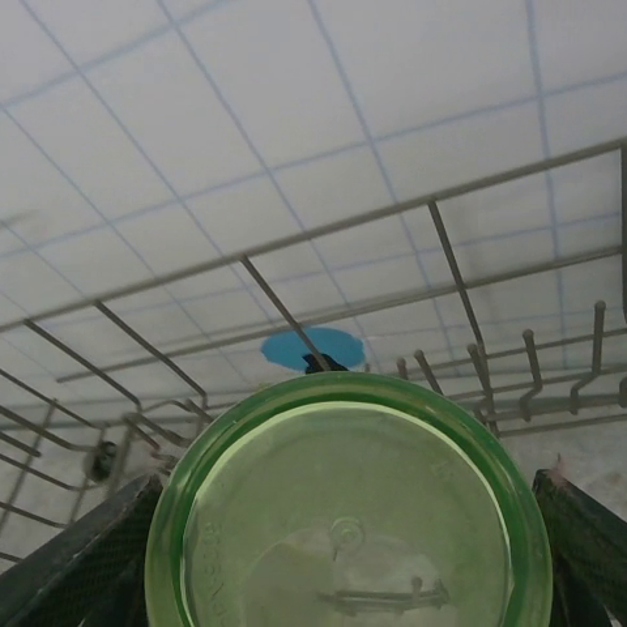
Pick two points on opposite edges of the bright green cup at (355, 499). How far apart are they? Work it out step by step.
Actual size ≈ 5.8 cm
Edge pixels: (161, 499), (533, 499)
Size in pixels = 533 - 161 = 372 px
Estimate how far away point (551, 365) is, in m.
0.335
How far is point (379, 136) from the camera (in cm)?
25.1
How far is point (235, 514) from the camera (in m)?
0.087
